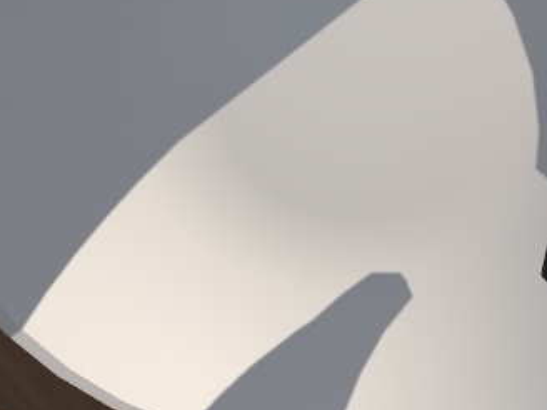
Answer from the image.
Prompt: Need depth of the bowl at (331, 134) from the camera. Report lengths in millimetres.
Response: That's 109 millimetres.

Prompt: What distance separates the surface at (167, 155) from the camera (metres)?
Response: 0.107 metres.

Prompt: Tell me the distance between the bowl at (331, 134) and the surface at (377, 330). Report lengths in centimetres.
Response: Close to 4.9 centimetres.

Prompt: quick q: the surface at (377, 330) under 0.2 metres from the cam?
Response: yes

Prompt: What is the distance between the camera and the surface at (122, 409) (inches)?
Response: Roughly 4.2 inches from the viewpoint.

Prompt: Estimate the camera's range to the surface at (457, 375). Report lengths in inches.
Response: Roughly 4.9 inches from the viewpoint.

